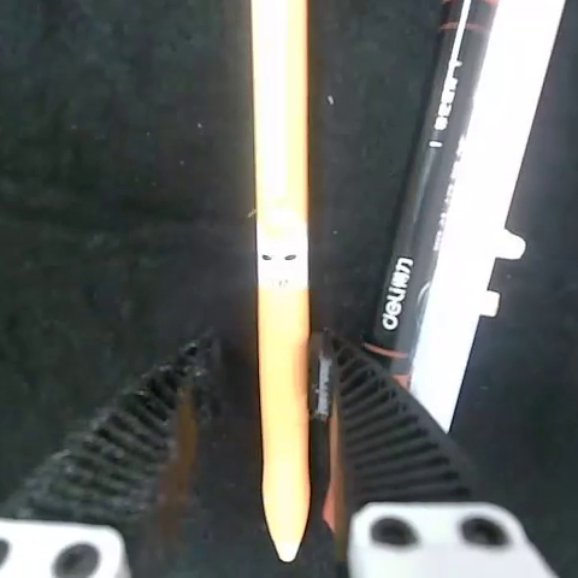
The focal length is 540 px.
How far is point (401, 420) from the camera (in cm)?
10.3
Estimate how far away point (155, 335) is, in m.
0.134
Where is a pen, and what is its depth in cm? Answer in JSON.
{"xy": [282, 241], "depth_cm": 12.1}
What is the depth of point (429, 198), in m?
0.120
